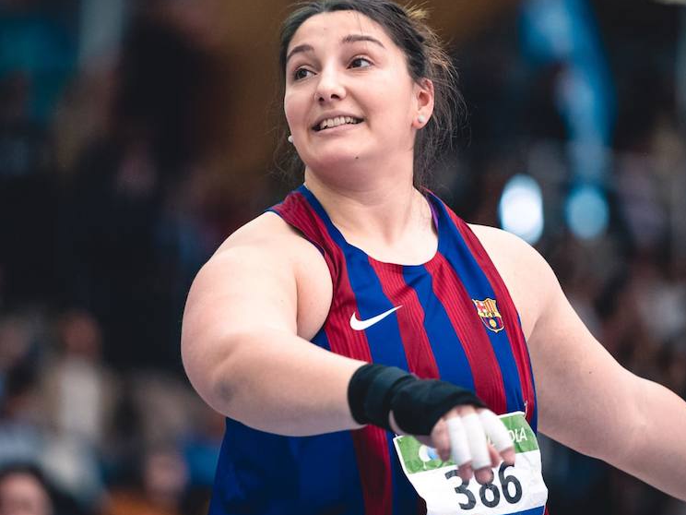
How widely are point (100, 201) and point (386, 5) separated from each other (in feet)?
41.7

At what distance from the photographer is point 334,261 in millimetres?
5295

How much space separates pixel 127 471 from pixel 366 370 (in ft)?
42.3

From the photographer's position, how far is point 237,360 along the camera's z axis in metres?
4.61

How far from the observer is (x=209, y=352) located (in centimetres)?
474

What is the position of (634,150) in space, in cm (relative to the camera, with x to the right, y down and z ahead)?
(238, -87, 2536)

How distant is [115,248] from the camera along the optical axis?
18.4 metres

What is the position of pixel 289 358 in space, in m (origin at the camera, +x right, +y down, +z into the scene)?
(-0.08, 0.15, 4.51)

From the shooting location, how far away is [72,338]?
17.2 meters

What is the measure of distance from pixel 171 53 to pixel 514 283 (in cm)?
1426

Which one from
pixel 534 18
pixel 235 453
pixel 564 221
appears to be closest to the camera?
pixel 235 453

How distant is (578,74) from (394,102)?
2230 cm

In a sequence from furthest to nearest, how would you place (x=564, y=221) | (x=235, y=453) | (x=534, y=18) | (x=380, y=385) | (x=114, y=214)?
(x=534, y=18)
(x=564, y=221)
(x=114, y=214)
(x=235, y=453)
(x=380, y=385)

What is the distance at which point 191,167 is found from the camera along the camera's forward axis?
20.2 m

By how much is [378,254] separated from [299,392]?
3.39 feet

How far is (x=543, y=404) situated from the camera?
19.7ft

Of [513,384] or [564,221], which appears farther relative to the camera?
[564,221]

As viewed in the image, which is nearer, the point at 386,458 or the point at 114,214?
the point at 386,458

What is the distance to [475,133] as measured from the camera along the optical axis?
21.4 m

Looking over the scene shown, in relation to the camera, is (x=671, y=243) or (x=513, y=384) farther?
(x=671, y=243)

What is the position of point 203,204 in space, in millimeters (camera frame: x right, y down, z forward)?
(-908, -345, 20170)

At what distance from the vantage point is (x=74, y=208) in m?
18.4

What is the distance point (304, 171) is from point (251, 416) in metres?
1.93
